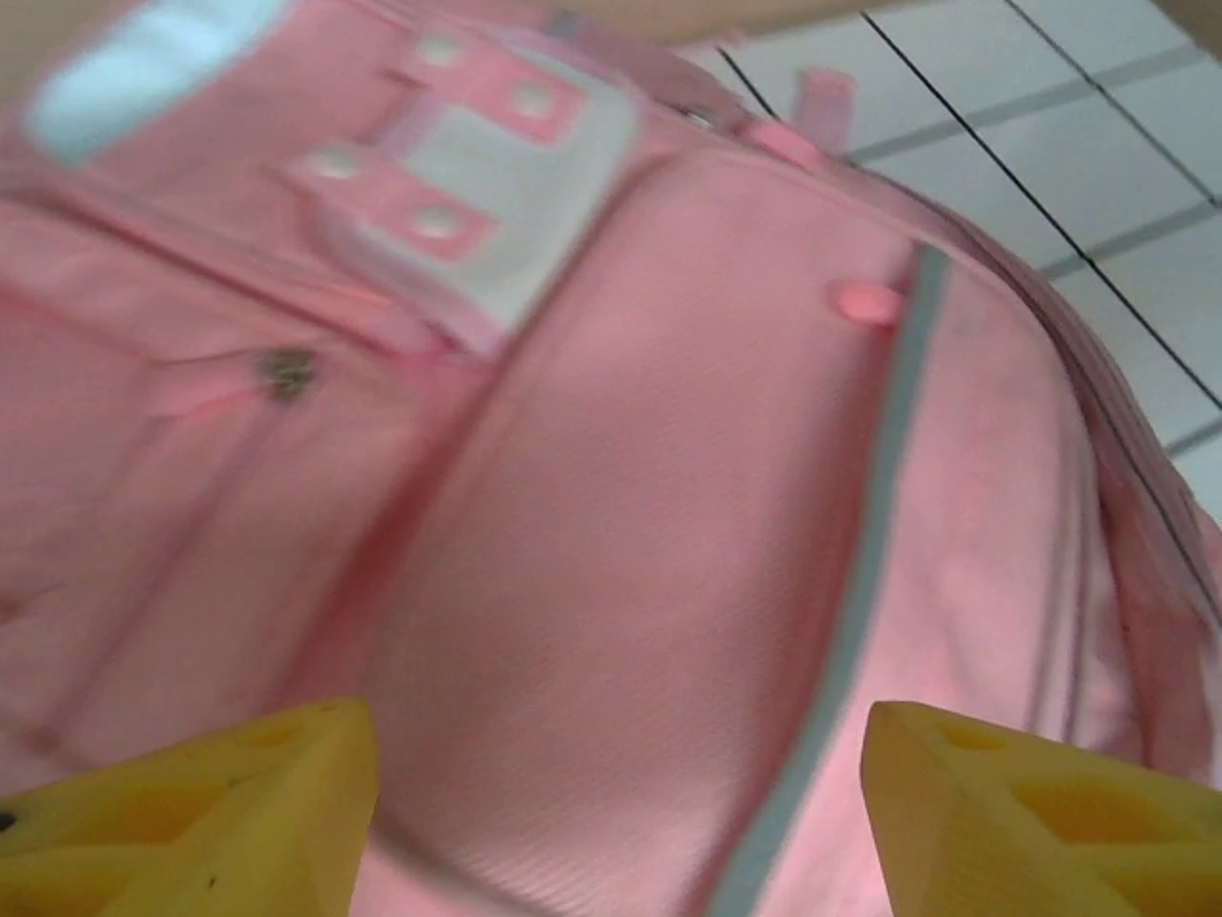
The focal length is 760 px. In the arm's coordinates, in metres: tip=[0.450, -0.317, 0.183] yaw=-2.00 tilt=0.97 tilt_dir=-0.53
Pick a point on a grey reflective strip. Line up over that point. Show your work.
Grey reflective strip: pixel (739, 887)
Spot straight below the gripper: (566, 792)
Gap right in the image ≈ 0.034 m
Gap up in the image ≈ -0.017 m
Image right, in the arm's axes = (cos(yaw), sin(yaw)) = (cos(-2.00), sin(-2.00)) = (-0.416, -0.909)
Image up, in the arm's axes = (-sin(yaw), cos(yaw)) = (0.909, -0.416)
Move = gap right * image right + gap up * image up = 0.034 * (-0.416, -0.909) + (-0.017) * (0.909, -0.416) = (-0.030, -0.024) m
Target = tip + move = (0.450, -0.317) + (-0.030, -0.024) = (0.420, -0.341) m
Length of the move = sqrt((-0.030)^2 + (-0.024)^2) = 0.038 m
Lined up already (within 0.02 m)? 0.038 >= 0.02, so no
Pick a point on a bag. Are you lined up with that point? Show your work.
Bag: pixel (472, 381)
Spot straight below the gripper: (566, 792)
Gap right in the image ≈ -0.028 m
Gap up in the image ≈ 0.097 m
Image right, in the arm's axes = (cos(yaw), sin(yaw)) = (cos(-2.00), sin(-2.00)) = (-0.416, -0.909)
Image up, in the arm's axes = (-sin(yaw), cos(yaw)) = (0.909, -0.416)
Move = gap right * image right + gap up * image up = -0.028 * (-0.416, -0.909) + 0.097 * (0.909, -0.416) = (0.100, -0.015) m
Target = tip + move = (0.450, -0.317) + (0.100, -0.015) = (0.550, -0.332) m
Length of the move = sqrt(0.100^2 + (-0.015)^2) = 0.101 m
Lined up (within 0.02 m)? 0.101 >= 0.02, so no
